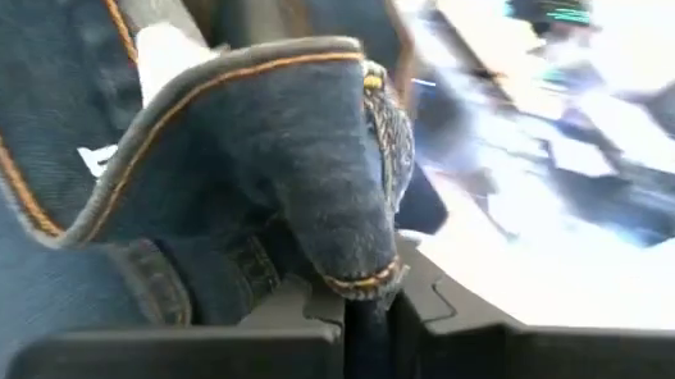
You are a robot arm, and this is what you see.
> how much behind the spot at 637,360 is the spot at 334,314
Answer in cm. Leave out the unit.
2.4
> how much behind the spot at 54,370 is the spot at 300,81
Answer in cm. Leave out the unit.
3.7
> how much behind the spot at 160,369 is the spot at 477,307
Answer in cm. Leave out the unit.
2.9
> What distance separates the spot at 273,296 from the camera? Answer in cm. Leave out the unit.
6.6
